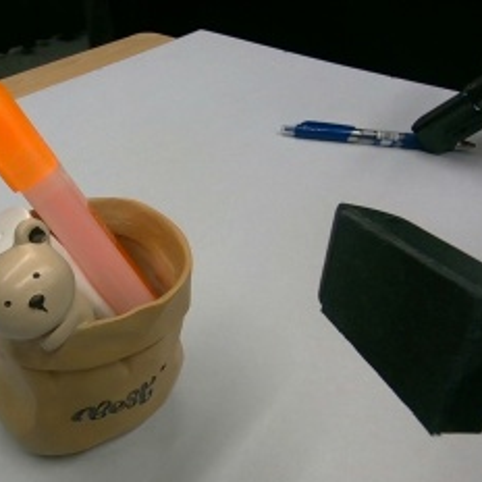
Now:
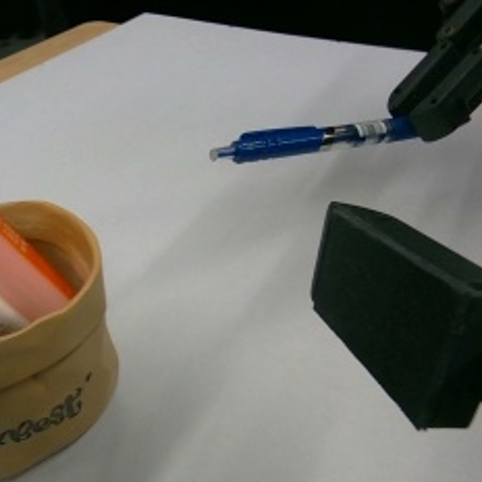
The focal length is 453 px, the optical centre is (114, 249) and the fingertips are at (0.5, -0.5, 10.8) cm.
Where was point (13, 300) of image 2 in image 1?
[102, 289]
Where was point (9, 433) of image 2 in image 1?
[88, 410]
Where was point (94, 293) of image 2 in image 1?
[184, 289]
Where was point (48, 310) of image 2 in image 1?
[141, 300]
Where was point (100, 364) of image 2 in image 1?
[173, 357]
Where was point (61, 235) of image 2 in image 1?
[147, 233]
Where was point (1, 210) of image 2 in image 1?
[94, 204]
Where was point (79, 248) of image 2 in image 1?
[164, 246]
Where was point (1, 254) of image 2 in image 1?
[96, 245]
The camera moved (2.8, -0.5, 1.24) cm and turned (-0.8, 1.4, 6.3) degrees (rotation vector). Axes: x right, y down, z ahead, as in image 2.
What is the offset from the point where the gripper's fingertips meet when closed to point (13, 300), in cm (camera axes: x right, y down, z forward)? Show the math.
Same point in image 1: (102, 289)
Lens distortion: small
Without the rotation = (102, 289) rotated by (0.8, -1.4, -6.3) degrees = (95, 284)
Shift in x = 95 - 13 = 82 px
Pixels from centre = 95 - 114 = -19 px
Depth = (focal length * move right - pixels from centre * move ahead) / shift = (453 * 2.8 - (-19) * 1.24) / 82 = (1268.4 - (-23.56)) / 82 = 1291.96 / 82 = 15.8 cm
Right of the camera = (x - centre x) * depth / focal length = (13 - 114) * 15.8 / 453 = -3.5 cm
Down from the camera = (y - centre y) * depth / focal length = (300 - 249) * 15.8 / 453 = 1.8 cm
Offset = (right, down, depth) - fingertips = (-3.5, 1.8, 15.8) - (0.5, -0.5, 10.8) = (-4.0, 2.3, 5.0) cm
Between the fingers? no
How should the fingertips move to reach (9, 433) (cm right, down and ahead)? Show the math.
Same point in image 1: (88, 410)
Lens distortion: small
Without the rotation = (88, 410) rotated by (0.8, -1.4, -6.3) degrees = (94, 406)
Shift in x = 94 - 9 = 85 px
Pixels from centre = 94 - 114 = -20 px
Depth = (focal length * move right - pixels from centre * move ahead) / shift = (453 * 2.8 - (-20) * 1.24) / 85 = (1268.4 - (-24.8)) / 85 = 1293.2 / 85 = 15.2 cm
Right of the camera = (x - centre x) * depth / focal length = (9 - 114) * 15.2 / 453 = -3.5 cm
Down from the camera = (y - centre y) * depth / focal length = (433 - 249) * 15.2 / 453 = 6.2 cm
Offset = (right, down, depth) - fingertips = (-3.5, 6.2, 15.2) - (0.5, -0.5, 10.8) = (-4.0, 6.7, 4.4) cm
Between the fingers? no
